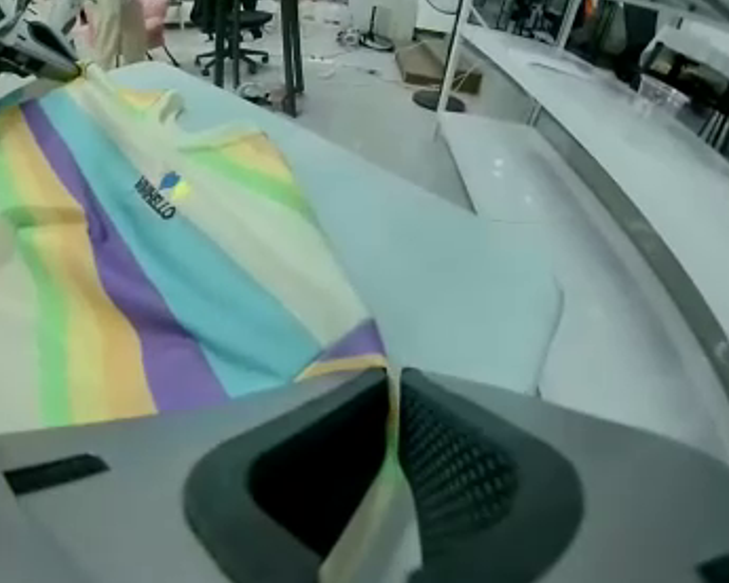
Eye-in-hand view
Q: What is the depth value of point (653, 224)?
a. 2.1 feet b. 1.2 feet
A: b. 1.2 feet
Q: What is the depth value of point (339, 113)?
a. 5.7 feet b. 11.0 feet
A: a. 5.7 feet
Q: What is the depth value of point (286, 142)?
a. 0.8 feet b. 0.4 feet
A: a. 0.8 feet
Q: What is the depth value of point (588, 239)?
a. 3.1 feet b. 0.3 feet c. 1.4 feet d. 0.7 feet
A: a. 3.1 feet
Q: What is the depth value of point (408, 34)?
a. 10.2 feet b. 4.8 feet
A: a. 10.2 feet
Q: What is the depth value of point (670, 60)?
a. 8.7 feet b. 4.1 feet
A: b. 4.1 feet
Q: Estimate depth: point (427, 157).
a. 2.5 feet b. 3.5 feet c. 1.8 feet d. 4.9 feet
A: d. 4.9 feet
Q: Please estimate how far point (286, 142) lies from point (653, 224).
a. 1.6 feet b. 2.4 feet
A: a. 1.6 feet
